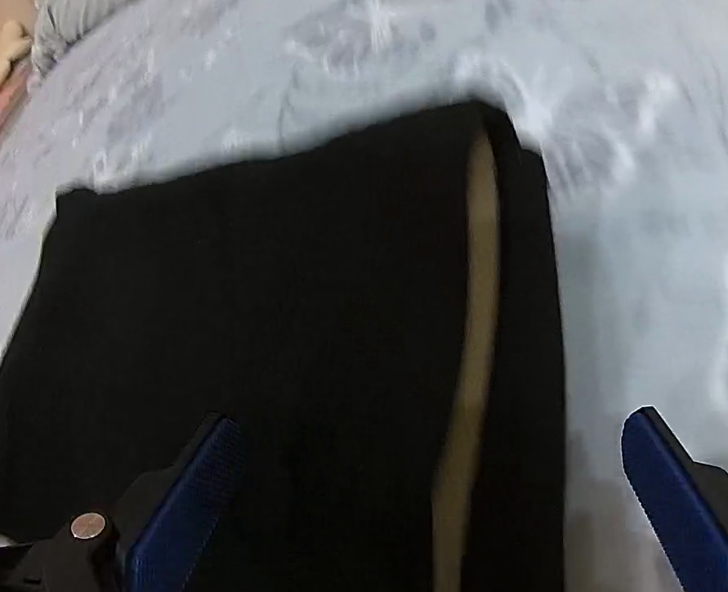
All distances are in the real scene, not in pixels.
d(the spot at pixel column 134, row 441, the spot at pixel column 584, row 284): 17.9 cm
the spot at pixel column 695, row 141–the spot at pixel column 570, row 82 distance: 6.8 cm
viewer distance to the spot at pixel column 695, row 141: 16.0 cm
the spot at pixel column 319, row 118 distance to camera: 28.1 cm
